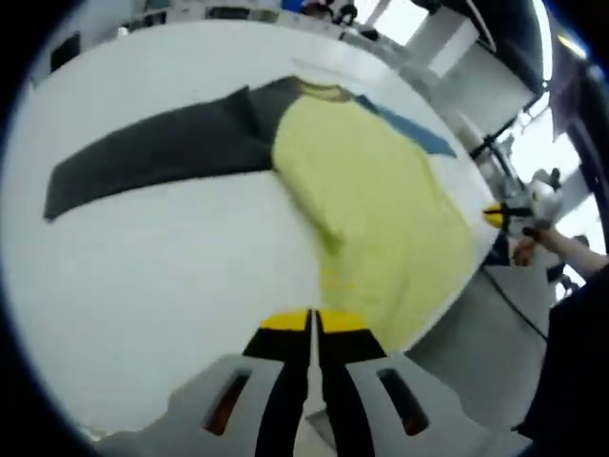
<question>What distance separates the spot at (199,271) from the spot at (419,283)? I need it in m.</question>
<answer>0.241 m.</answer>
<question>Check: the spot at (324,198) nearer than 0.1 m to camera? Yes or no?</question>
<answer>No.</answer>
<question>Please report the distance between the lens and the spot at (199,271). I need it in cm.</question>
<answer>14.2 cm.</answer>
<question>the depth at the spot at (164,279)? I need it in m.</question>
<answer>0.127 m.</answer>
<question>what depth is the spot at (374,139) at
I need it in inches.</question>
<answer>12.6 in.</answer>
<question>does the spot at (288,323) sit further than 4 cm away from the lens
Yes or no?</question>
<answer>Yes.</answer>
